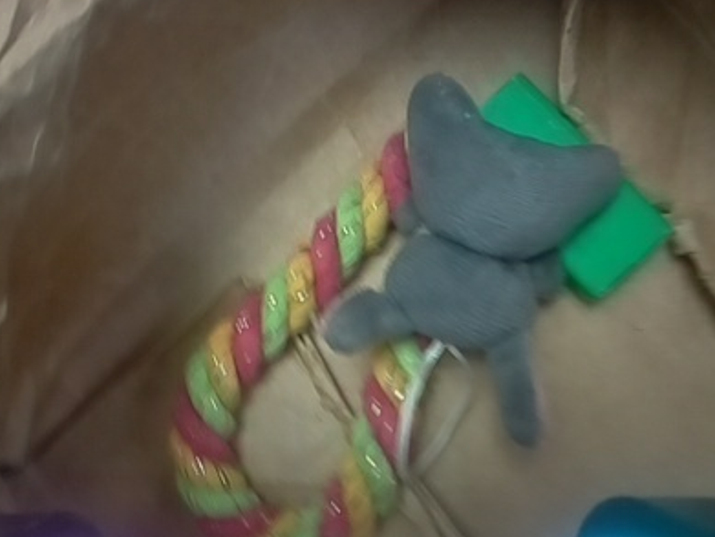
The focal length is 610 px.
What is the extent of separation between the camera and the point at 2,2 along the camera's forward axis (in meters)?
0.10

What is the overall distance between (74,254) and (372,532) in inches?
4.38

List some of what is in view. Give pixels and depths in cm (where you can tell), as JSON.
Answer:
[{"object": "paper bag", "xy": [97, 172], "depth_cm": 15.0}, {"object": "twisted rope", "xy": [203, 437]}, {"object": "green block", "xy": [598, 227], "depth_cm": 16.7}, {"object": "gray animal", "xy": [489, 242], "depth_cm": 14.9}]

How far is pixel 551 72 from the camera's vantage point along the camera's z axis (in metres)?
0.19

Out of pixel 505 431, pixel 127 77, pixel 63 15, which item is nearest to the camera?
pixel 63 15

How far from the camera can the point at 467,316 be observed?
0.487 feet

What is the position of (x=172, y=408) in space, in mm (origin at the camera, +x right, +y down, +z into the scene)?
(-55, 41, 176)

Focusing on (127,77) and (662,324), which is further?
(662,324)

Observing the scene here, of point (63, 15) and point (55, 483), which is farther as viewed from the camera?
point (55, 483)

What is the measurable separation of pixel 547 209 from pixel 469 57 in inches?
2.52

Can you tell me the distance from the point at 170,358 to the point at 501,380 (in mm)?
96

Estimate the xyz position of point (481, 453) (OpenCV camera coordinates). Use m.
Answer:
(0.037, 0.054, 0.174)

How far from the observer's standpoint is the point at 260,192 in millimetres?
184

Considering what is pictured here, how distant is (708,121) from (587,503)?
11.9cm

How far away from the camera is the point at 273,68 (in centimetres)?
17.4

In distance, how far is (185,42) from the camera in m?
0.15

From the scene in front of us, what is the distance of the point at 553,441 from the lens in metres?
0.17

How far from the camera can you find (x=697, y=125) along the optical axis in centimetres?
18.5
